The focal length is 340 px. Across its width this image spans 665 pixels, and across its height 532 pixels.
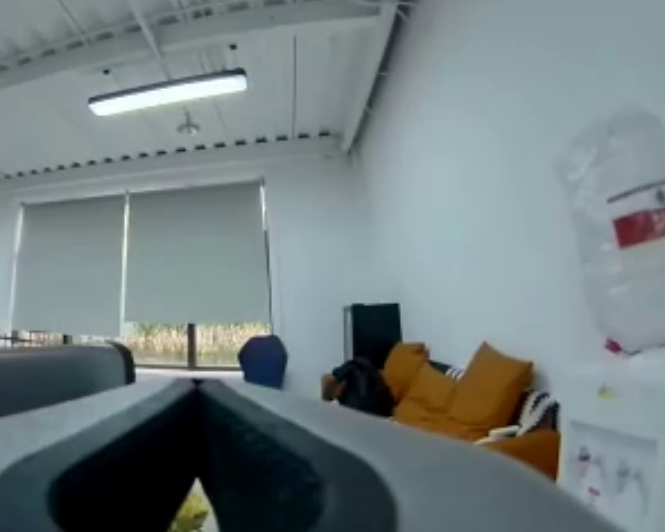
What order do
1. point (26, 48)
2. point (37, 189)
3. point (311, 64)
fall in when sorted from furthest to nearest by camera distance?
point (37, 189) → point (311, 64) → point (26, 48)

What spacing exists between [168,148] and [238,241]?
139.6cm

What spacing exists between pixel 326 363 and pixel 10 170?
4632mm

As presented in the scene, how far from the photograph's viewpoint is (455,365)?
6.808 ft

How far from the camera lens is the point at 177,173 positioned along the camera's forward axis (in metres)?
3.679

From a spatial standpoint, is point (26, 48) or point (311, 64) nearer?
point (26, 48)

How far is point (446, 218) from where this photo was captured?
6.826 ft

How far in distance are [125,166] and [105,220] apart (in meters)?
0.760

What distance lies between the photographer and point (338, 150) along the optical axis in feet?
13.063

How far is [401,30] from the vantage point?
2.162m

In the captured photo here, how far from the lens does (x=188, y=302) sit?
3667 mm

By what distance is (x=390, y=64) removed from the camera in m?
2.509

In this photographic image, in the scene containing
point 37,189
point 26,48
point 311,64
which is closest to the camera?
point 26,48

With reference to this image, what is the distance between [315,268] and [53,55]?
323.2cm

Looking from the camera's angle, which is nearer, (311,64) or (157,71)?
(157,71)

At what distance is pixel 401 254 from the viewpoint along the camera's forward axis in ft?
9.600

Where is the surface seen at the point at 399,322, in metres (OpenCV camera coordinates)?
(0.576, 0.483, 3.106)

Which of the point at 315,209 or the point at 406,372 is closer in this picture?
the point at 406,372

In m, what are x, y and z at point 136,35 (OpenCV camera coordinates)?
(-1.228, -1.579, 1.708)

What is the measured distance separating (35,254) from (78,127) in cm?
200.2

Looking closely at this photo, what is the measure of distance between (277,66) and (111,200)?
2721 mm

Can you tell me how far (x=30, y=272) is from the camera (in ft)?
10.655

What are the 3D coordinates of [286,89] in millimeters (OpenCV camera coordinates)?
(-345, -1602, 2873)
